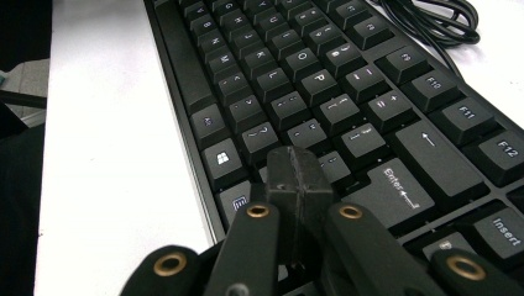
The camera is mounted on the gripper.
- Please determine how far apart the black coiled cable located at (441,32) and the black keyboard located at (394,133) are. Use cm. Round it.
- 9 centimeters
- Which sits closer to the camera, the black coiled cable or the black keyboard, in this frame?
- the black keyboard
